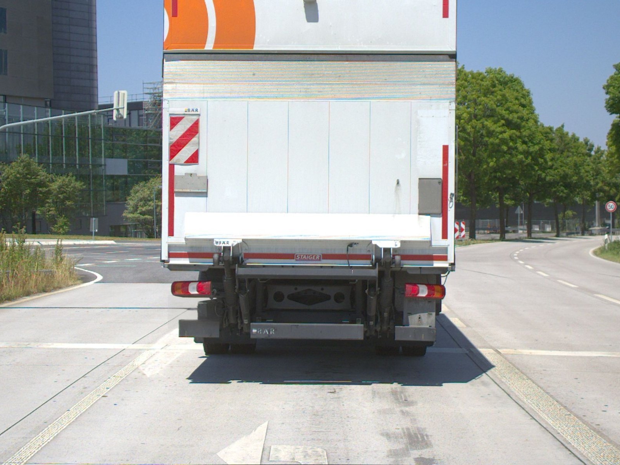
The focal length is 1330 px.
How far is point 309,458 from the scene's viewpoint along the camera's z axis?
27.6ft

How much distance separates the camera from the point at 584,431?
31.2ft

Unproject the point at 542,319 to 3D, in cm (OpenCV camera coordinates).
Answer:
(346, 129, 1987)

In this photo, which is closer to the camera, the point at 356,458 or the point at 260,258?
the point at 356,458

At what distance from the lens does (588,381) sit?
12483mm

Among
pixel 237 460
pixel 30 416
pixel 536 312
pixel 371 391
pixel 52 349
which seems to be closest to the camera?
pixel 237 460

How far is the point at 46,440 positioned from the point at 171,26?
3878 mm

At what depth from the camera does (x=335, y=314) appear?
1163 cm

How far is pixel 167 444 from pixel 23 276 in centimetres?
1547

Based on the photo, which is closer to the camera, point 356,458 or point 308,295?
point 356,458

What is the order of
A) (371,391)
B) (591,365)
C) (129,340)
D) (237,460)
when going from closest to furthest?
(237,460), (371,391), (591,365), (129,340)

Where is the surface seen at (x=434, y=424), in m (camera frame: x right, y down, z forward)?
(0.91, 1.40, 9.76)

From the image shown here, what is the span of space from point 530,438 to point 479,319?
1067 centimetres

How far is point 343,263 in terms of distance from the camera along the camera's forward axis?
11.2 meters

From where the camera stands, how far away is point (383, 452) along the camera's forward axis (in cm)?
863

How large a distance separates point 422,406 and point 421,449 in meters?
2.09

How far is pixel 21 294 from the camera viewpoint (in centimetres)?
2278

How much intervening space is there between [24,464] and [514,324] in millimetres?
11903

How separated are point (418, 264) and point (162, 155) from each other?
7.68 feet

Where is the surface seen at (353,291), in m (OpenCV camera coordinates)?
(0.38, 0.51, 11.67)

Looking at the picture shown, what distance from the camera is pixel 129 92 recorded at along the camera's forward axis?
60.6 metres

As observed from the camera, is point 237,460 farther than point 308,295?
No

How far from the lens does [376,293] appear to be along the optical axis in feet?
44.5
